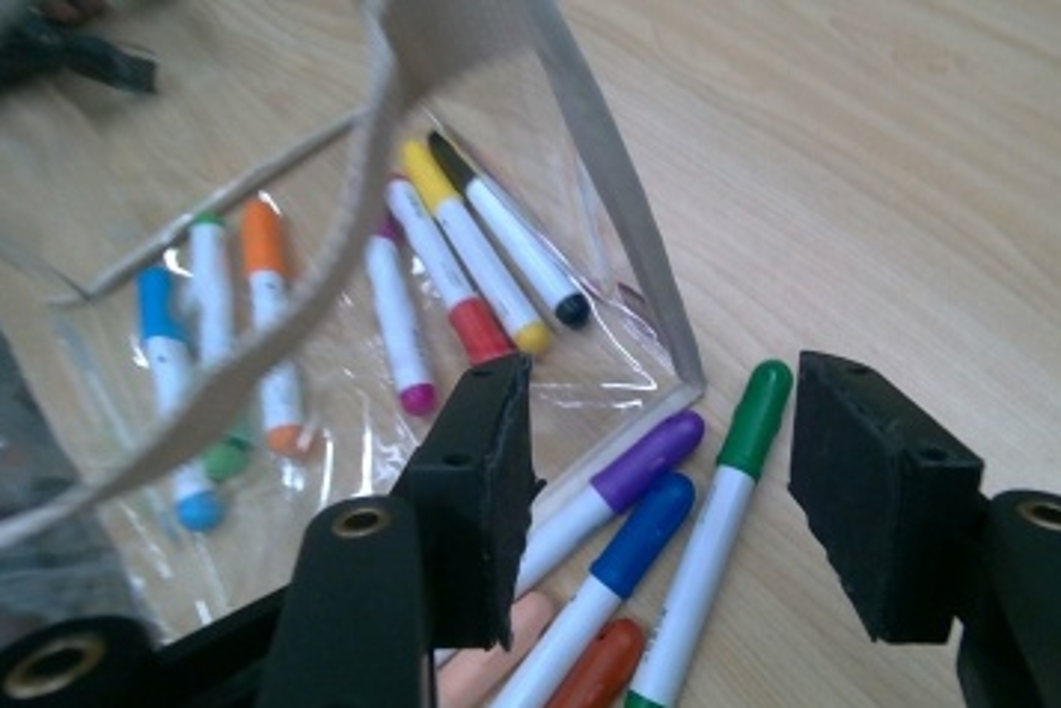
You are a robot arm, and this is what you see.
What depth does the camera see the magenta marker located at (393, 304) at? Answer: about 10.9 in
